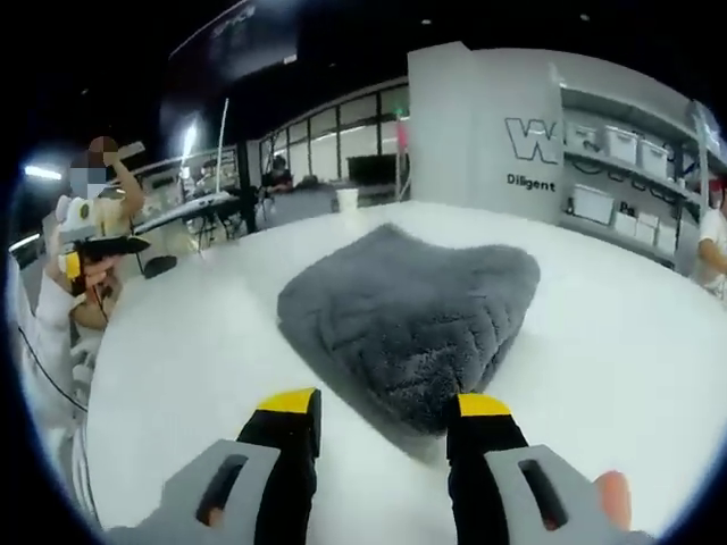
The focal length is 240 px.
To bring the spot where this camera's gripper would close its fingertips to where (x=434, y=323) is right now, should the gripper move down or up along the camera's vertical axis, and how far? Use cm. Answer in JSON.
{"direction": "up", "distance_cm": 3.3}

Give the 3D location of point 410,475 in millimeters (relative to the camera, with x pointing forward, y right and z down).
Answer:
(98, 18, 104)

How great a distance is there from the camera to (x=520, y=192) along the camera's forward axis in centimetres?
204.7

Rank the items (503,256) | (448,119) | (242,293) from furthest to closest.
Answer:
1. (448,119)
2. (242,293)
3. (503,256)

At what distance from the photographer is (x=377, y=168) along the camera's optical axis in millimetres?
3232

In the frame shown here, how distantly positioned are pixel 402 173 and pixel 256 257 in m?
2.508

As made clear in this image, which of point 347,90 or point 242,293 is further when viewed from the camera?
point 347,90

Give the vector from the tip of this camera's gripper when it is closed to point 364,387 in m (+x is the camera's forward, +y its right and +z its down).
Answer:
(0.021, -0.020, 0.014)

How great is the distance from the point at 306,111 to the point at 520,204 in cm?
434.6

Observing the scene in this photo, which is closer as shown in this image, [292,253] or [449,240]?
[292,253]

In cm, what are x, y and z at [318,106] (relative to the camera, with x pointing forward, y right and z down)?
(358.6, -111.1, -339.7)

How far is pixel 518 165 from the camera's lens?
1.947 m

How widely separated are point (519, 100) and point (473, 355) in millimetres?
2823

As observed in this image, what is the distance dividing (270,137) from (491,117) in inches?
207.18

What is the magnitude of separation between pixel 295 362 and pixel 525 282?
188 millimetres

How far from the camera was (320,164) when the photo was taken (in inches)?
173.37

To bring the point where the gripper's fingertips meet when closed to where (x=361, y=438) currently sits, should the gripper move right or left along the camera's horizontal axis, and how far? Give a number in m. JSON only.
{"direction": "left", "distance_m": 0.020}

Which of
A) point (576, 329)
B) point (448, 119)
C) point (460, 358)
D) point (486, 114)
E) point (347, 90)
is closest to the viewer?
point (460, 358)

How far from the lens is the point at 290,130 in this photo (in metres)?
4.622

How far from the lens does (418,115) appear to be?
2.315 m

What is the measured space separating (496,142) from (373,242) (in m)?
2.595

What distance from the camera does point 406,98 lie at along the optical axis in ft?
9.034

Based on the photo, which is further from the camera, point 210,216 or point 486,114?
point 486,114

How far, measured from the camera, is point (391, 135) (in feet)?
10.526

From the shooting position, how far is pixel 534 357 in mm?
171

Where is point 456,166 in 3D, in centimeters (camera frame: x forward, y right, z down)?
(238.5, 89.8, -132.4)

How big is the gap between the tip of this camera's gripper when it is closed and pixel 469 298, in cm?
6.5
